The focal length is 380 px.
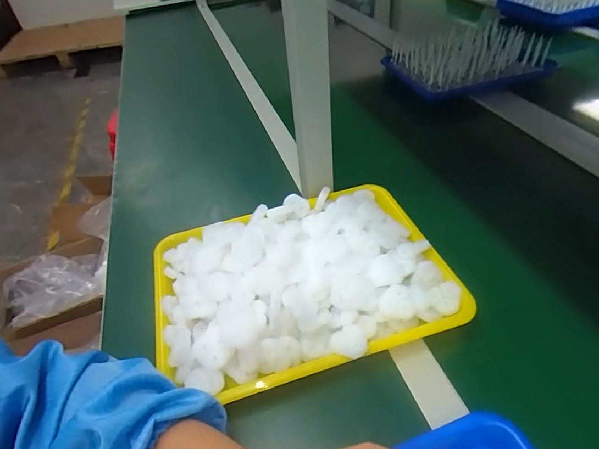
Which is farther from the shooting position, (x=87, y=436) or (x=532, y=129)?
(x=532, y=129)

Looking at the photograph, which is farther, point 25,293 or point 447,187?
point 447,187

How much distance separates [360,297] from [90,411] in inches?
10.23

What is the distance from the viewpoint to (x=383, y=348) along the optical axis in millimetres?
377

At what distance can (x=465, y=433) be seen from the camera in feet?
1.050

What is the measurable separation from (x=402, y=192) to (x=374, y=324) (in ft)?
2.255

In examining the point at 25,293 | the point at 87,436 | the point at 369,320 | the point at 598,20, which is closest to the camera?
the point at 87,436

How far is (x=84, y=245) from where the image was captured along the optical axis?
0.931 m

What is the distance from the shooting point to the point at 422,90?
846 millimetres

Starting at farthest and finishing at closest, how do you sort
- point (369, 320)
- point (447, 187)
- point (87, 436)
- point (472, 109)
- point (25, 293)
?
1. point (447, 187)
2. point (472, 109)
3. point (25, 293)
4. point (369, 320)
5. point (87, 436)

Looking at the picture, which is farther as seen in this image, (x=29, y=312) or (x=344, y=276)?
(x=29, y=312)

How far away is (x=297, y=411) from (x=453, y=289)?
0.204 metres

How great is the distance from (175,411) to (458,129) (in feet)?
2.625

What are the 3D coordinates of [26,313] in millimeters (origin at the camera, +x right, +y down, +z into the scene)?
(-524, 172, 733)

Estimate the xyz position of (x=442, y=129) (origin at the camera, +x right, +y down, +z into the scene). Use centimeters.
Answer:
(32.6, -21.8, 87.3)

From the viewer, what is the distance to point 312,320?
39.1 centimetres

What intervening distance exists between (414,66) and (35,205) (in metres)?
1.510

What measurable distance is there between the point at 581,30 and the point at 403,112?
1.877 feet

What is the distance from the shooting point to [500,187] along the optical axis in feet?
2.758

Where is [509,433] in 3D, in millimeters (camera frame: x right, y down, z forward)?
(171, 171, 312)

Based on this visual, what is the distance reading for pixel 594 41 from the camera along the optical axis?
1082 mm

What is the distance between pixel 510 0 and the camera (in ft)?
3.859

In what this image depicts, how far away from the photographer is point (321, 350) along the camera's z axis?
0.386 meters
